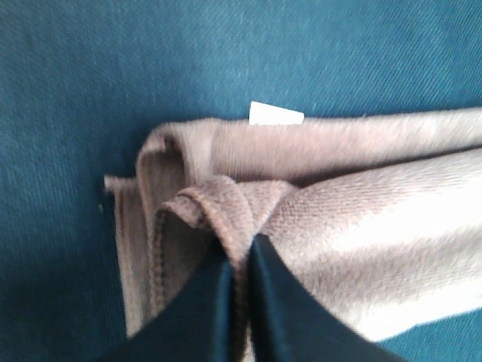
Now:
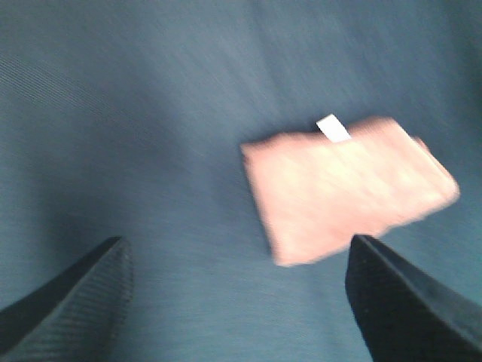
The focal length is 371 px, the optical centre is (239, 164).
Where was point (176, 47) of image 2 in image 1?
out of view
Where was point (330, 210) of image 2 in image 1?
out of view
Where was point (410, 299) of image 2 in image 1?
on the gripper
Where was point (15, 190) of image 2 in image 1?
out of view
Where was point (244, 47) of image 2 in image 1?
out of view
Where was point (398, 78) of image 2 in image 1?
out of view
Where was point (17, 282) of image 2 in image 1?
out of view
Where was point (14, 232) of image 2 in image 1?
out of view
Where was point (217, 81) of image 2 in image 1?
out of view
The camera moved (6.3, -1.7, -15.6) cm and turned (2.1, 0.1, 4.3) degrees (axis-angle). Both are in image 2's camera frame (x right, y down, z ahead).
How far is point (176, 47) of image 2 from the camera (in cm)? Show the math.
Match in image 1: out of view, so can't triangulate
Depth by eye ≈ 32.9 cm
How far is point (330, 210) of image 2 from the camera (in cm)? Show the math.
Match in image 1: out of view, so can't triangulate
Depth by eye ≈ 34.4 cm
